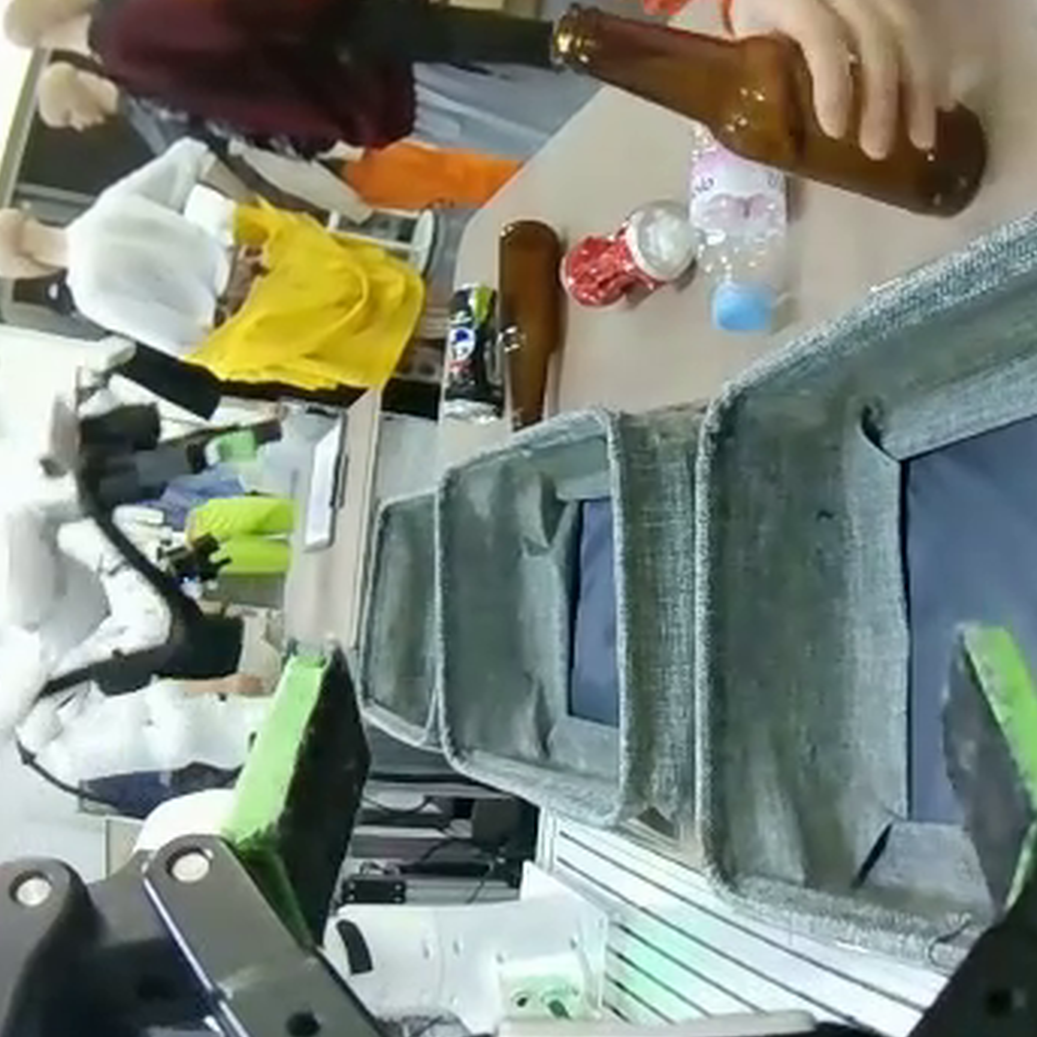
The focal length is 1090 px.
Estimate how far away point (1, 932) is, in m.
0.079
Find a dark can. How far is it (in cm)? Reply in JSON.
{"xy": [476, 382], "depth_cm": 103.4}
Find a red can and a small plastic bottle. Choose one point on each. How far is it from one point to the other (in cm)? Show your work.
Red can: at (630, 261), depth: about 73.1 cm
Small plastic bottle: at (736, 201), depth: about 59.2 cm
Offset in the image plane: about 6.0 cm
Depth offset = 73.1 - 59.2 = 13.9 cm
Total distance = sqrt(offset in the image plane^2 + depth offset^2) = sqrt(6.0^2 + 13.9^2) = 15.1 cm
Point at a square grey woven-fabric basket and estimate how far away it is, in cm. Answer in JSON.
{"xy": [509, 733], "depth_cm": 77.2}
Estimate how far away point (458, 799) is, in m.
2.574
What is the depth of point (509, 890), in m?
2.443
